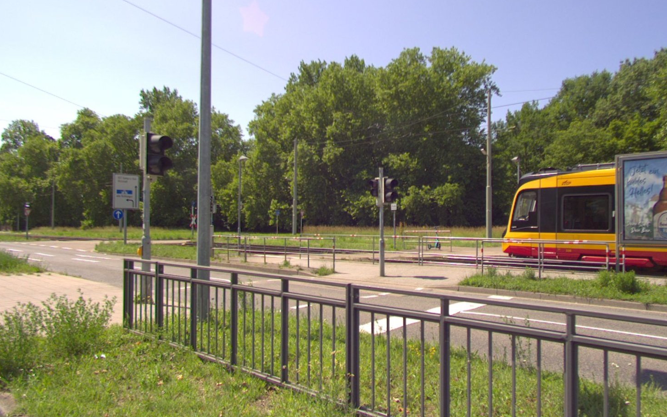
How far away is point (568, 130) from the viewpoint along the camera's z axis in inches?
2310

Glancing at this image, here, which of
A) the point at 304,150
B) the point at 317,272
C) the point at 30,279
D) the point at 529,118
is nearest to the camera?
the point at 30,279

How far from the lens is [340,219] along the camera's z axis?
2165 inches

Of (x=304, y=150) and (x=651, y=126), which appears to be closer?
(x=651, y=126)

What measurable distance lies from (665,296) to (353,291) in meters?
6.44

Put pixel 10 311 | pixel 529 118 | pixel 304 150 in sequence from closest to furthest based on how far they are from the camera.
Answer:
pixel 10 311 → pixel 304 150 → pixel 529 118

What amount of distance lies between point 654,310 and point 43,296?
38.4 ft

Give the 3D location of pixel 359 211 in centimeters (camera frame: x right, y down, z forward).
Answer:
(294, 38, 5131)

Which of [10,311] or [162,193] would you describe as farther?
[162,193]

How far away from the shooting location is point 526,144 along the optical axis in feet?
223

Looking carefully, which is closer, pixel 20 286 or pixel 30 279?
pixel 20 286

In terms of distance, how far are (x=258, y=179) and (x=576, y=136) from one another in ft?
129

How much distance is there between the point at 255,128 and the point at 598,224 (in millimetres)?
57214

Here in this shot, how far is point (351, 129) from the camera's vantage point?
56.3 m

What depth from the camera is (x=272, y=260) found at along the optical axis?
19.5 m

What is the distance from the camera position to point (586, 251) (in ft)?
49.5

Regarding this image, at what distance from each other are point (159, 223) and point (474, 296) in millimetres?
76921

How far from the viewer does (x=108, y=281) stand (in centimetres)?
1291

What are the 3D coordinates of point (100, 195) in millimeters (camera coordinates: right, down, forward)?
(-39767, -2049, 79581)

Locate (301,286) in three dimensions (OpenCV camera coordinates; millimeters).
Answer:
(-840, 1992, 11946)

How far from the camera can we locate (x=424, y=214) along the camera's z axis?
5096cm

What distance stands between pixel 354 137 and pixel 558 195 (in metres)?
42.3

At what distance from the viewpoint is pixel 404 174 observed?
5245 centimetres
